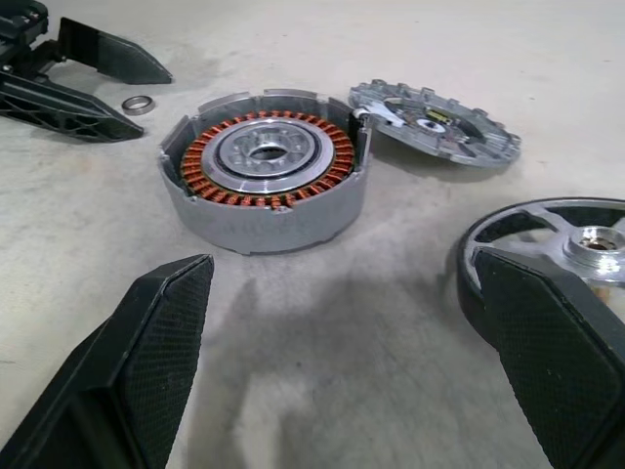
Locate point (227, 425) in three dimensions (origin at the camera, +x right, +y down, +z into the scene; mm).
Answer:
(-25, 59, 118)

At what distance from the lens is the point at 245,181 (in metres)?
0.16

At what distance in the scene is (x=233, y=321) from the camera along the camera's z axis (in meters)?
0.14

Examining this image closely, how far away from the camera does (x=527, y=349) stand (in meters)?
0.08

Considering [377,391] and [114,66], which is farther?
[114,66]

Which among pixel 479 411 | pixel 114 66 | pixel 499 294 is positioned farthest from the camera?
pixel 114 66

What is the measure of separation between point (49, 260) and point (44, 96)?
10.2 cm

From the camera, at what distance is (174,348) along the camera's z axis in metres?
0.07

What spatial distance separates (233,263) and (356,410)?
7.6 centimetres

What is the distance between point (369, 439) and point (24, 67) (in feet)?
0.90

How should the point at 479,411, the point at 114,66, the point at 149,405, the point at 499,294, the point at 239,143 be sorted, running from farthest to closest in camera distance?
the point at 114,66, the point at 239,143, the point at 479,411, the point at 499,294, the point at 149,405

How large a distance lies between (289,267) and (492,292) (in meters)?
0.09

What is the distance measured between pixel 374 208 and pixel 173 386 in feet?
0.42

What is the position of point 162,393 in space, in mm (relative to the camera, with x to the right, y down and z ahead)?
(-26, 29, 70)

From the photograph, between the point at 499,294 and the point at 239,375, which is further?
the point at 239,375

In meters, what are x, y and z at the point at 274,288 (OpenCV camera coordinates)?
(-0.013, 0.022, 0.153)

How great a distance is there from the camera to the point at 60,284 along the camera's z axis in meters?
0.15

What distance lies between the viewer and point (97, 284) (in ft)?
0.51

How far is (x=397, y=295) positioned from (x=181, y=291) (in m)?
0.09

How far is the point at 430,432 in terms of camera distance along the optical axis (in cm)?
11.5

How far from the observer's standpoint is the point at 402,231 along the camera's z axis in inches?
6.76

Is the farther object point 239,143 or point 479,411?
point 239,143

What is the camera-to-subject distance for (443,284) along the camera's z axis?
0.497 feet
